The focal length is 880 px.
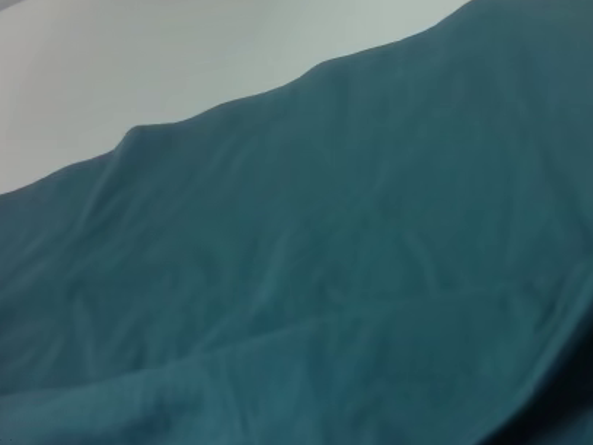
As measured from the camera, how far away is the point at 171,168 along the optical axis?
1.849 feet

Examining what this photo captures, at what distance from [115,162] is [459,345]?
1.155 ft

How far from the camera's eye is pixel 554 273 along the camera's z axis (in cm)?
32.9

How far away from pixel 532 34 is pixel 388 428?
24.6 cm

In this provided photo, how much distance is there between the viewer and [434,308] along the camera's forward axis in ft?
1.14

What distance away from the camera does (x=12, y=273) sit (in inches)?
22.46

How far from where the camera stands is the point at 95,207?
0.58 m

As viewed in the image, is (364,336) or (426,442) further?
(364,336)

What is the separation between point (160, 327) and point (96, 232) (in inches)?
5.23

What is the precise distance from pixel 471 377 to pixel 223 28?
0.46 metres

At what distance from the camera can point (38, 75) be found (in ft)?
2.79

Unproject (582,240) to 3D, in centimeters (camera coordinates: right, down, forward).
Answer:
(11.0, 0.7, 33.5)

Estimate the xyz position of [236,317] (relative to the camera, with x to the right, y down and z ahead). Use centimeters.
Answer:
(-2.8, 4.4, 41.2)

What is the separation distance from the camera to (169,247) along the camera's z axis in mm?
493

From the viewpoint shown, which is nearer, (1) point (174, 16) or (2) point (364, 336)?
(2) point (364, 336)

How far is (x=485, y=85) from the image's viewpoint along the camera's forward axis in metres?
0.45

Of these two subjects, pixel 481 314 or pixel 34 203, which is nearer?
pixel 481 314
